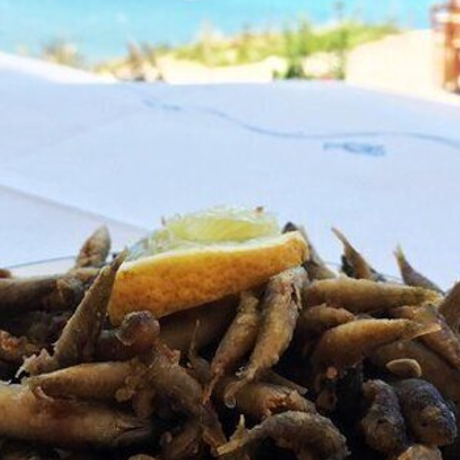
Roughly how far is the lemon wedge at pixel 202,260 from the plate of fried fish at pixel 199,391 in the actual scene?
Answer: Around 3.5 centimeters, point to point.
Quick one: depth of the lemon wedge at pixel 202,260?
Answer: Roughly 37.9 centimeters from the viewpoint.
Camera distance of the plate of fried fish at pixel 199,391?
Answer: Approximately 37.3 centimeters.
